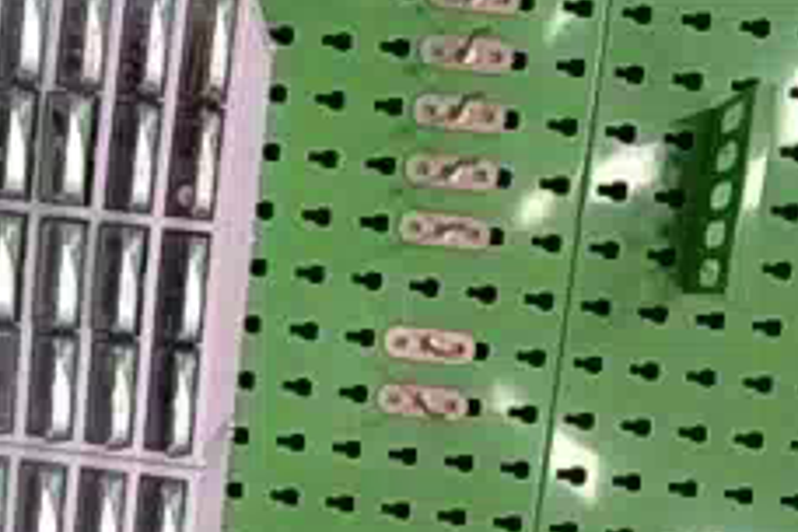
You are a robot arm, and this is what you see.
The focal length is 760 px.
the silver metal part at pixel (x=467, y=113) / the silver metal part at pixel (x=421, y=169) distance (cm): 6.7
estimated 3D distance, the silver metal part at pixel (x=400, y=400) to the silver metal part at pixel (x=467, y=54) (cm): 33.4
